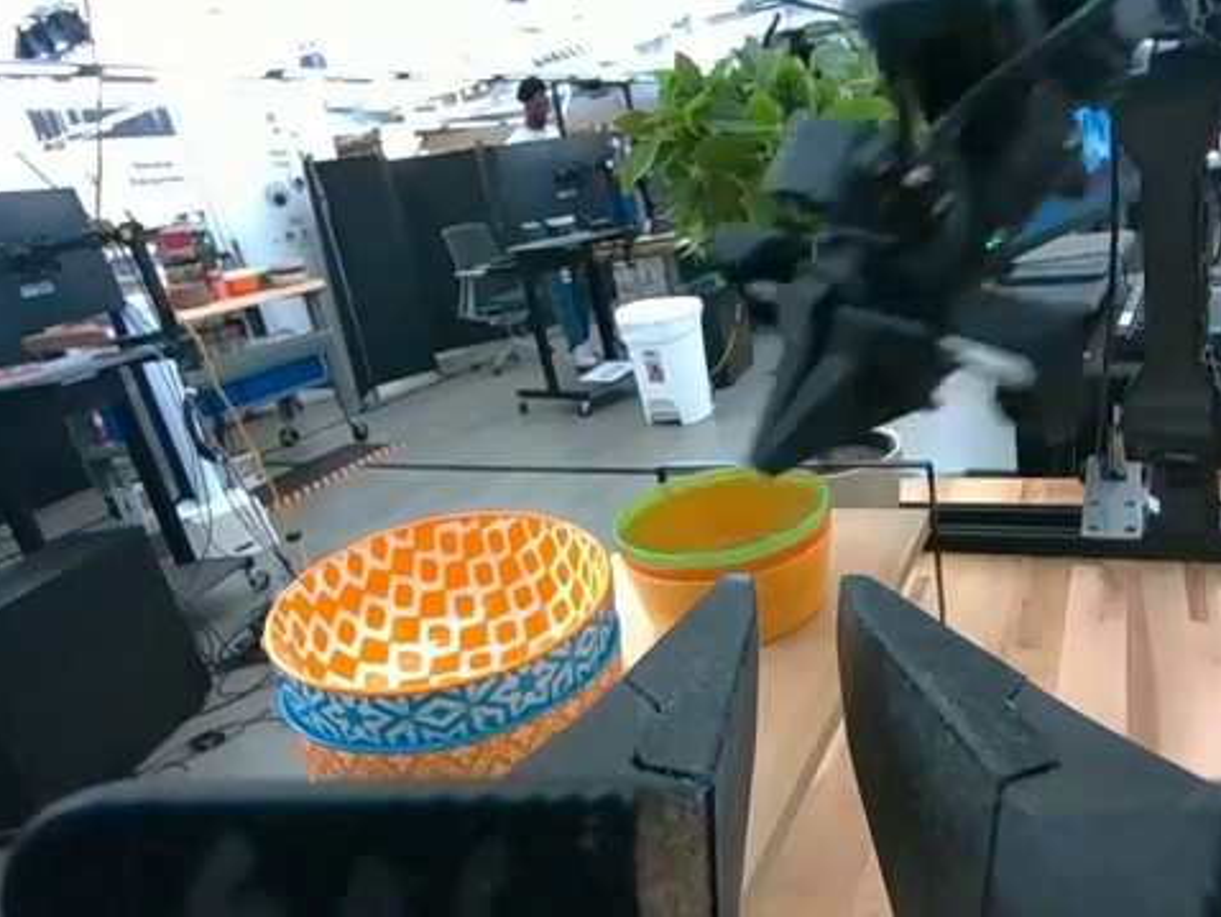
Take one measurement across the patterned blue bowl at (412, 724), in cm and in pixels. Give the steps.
Actual size ≈ 10.1 cm
Edge pixels: (295, 729), (614, 660)
Size in pixels = √((614 - 295)² + (729 - 660)²) = 326 px
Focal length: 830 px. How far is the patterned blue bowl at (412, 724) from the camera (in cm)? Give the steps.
Distance = focal length · actual size / size in pixels = 830 · 10.1 / 326 = 25.7 cm
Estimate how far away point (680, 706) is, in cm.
6.9
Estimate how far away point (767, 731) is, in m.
0.36
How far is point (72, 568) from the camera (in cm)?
207.9
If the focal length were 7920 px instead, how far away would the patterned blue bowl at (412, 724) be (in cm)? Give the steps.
Distance = focal length · actual size / size in pixels = 7920 · 10.1 / 326 = 245.4 cm
